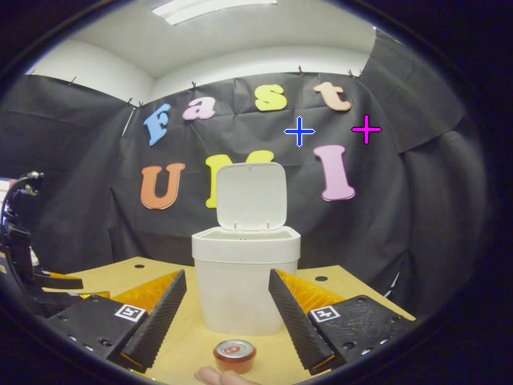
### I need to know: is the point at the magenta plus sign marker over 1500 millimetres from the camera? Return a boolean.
false

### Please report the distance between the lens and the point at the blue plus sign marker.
810 millimetres

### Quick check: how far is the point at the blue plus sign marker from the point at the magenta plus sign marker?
385 millimetres

